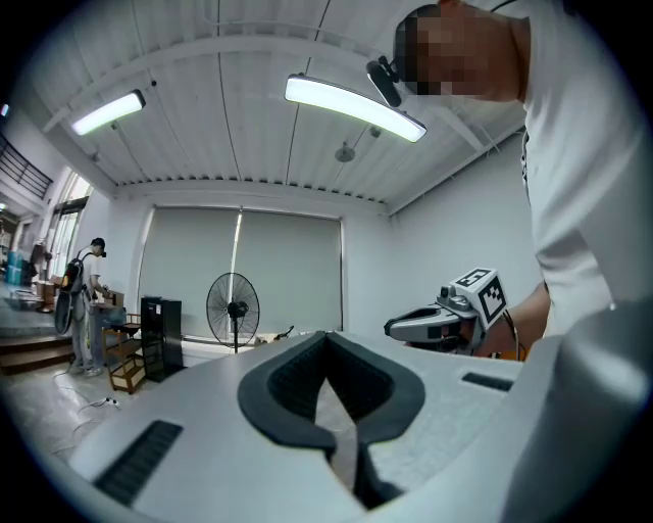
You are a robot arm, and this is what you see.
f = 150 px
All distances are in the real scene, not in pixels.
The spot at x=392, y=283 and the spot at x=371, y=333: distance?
0.97 meters

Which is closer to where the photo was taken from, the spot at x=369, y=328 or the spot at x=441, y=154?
the spot at x=441, y=154

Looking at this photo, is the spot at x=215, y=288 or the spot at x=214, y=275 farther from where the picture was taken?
the spot at x=214, y=275

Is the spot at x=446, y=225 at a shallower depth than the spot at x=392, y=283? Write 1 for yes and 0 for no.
1

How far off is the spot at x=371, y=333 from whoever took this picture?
2.37 meters

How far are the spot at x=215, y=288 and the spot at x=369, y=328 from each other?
2.32 meters

